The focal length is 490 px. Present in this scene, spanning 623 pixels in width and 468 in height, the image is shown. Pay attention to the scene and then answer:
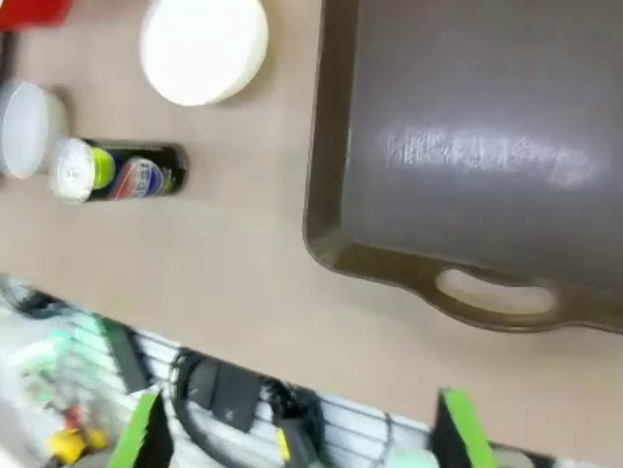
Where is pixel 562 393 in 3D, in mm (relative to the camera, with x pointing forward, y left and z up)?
(313, -186, -115)

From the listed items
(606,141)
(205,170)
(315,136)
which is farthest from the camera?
(205,170)

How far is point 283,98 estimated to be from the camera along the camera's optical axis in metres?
0.384

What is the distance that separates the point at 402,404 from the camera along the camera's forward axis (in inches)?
14.60

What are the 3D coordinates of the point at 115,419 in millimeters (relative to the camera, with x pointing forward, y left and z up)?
(755, 340, -318)

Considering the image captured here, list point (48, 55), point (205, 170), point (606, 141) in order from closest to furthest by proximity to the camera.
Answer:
point (606, 141)
point (205, 170)
point (48, 55)

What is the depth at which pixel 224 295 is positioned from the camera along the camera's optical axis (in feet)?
1.418

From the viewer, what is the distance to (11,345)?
72.3 cm

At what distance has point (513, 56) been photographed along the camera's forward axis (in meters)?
0.300

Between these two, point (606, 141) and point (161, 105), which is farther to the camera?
point (161, 105)

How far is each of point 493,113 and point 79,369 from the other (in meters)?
0.785

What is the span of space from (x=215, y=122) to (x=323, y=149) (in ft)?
0.392

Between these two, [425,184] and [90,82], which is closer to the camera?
[425,184]

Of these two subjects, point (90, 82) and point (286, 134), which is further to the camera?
point (90, 82)

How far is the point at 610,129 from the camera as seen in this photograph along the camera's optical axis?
27.8cm

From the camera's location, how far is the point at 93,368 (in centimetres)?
76.2

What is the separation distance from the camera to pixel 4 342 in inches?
28.28

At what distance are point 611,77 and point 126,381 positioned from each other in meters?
0.730

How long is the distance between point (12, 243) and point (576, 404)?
0.689 m

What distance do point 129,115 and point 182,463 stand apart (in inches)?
21.20

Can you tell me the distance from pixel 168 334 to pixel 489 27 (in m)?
0.401

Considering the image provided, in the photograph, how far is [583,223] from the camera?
29.5 centimetres

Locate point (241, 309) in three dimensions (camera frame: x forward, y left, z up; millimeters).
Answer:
(426, 62, -67)
